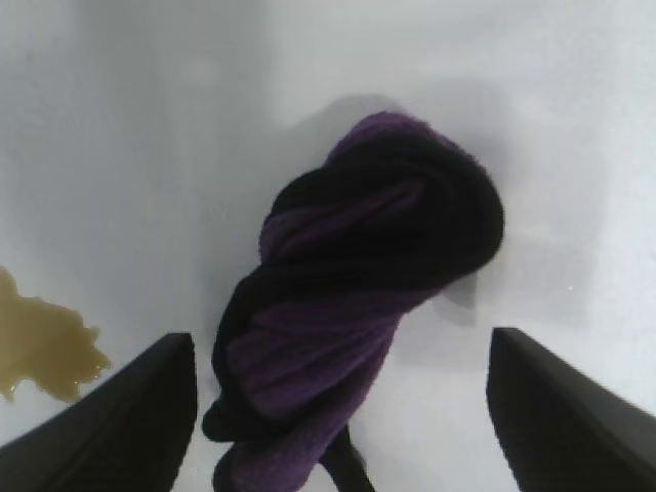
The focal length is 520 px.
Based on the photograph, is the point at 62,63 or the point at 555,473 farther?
the point at 62,63

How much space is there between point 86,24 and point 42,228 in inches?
2.61

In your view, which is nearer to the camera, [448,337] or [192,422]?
[192,422]

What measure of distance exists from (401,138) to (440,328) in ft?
0.204

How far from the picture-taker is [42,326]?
18.3 centimetres

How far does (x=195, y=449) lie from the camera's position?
18.4cm

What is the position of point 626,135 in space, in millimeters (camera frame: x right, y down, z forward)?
(69, -23, 123)

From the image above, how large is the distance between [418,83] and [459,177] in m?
0.038

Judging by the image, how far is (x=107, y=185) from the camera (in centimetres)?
16.1

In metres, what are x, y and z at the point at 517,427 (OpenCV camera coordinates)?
(0.037, 0.039, 0.106)

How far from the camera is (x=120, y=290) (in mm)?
171

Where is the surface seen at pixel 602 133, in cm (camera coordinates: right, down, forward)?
(6.3, -2.4, 12.4)

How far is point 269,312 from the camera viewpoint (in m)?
0.122

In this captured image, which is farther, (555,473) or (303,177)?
(303,177)

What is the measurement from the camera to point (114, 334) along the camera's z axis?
0.582 feet

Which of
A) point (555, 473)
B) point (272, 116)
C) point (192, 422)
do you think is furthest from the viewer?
point (272, 116)

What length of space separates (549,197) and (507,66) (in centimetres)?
3.4

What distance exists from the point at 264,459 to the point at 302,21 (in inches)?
4.39

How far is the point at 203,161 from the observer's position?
15.1cm

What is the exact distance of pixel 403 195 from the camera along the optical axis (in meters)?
0.109

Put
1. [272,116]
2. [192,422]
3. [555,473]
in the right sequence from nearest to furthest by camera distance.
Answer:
1. [555,473]
2. [192,422]
3. [272,116]

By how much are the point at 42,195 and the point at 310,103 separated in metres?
0.094

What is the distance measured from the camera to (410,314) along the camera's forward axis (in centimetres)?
14.9
